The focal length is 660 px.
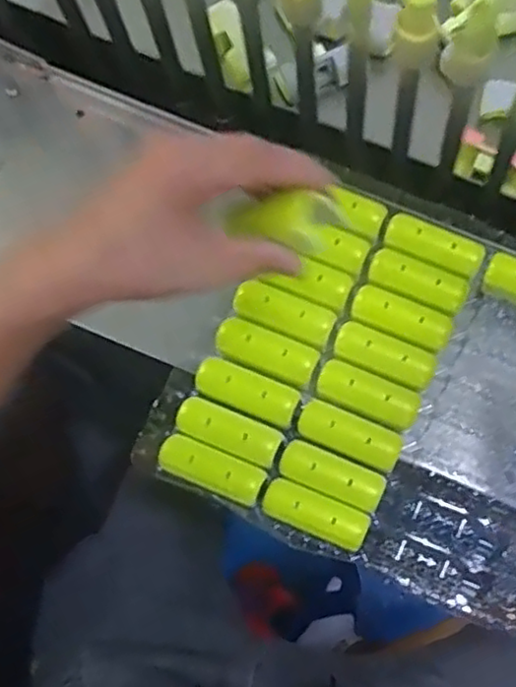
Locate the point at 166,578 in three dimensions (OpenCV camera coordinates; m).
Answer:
(-0.091, 0.236, 0.650)

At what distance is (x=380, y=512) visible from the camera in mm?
471

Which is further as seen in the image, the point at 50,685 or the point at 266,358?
the point at 50,685

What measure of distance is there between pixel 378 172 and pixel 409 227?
61mm

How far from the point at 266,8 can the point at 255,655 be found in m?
0.570

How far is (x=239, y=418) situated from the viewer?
1.581 ft

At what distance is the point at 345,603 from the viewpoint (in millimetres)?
937

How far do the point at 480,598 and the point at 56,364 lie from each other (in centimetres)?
58.4

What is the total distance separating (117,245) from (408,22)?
0.214m

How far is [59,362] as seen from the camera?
0.841m

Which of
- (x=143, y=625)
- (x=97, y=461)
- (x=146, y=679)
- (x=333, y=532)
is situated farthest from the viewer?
(x=97, y=461)

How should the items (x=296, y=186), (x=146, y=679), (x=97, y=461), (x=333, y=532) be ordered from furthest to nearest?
(x=97, y=461)
(x=146, y=679)
(x=333, y=532)
(x=296, y=186)

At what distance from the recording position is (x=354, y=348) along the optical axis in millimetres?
490

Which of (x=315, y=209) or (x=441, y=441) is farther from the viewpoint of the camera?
(x=441, y=441)

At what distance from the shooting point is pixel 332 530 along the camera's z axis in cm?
44.9

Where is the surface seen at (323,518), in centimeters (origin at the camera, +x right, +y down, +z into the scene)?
(4.6, 12.3, 44.9)

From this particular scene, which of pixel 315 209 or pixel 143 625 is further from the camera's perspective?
pixel 143 625

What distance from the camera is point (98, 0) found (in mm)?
603

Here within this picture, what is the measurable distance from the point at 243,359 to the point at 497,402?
0.192 meters

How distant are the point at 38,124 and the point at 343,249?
0.987 ft

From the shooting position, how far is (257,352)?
0.492 meters

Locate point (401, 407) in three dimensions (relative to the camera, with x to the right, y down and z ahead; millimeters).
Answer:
(105, 48, 470)

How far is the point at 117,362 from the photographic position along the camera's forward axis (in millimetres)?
857
